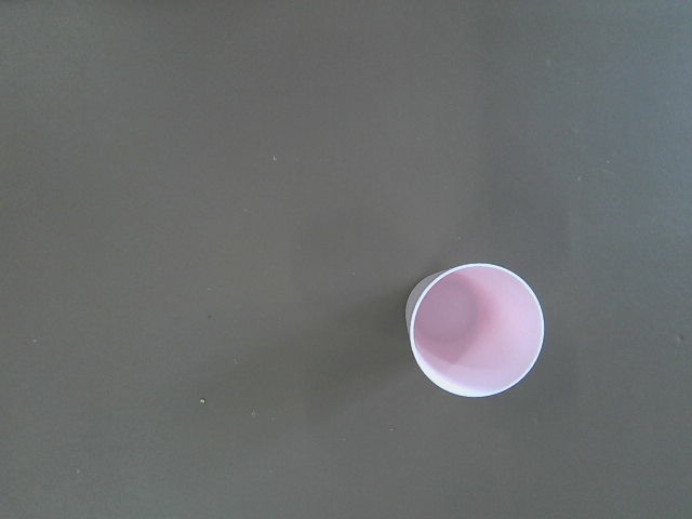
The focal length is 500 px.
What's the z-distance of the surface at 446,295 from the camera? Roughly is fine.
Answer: It's about 0.37 metres away.
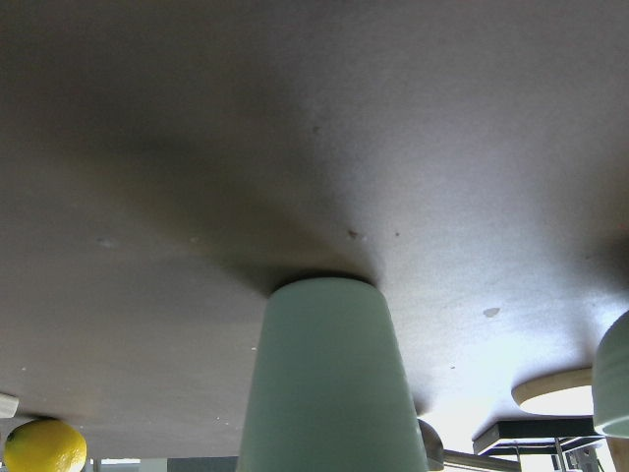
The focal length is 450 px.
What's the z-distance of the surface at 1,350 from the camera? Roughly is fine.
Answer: It's about 0.29 metres away.
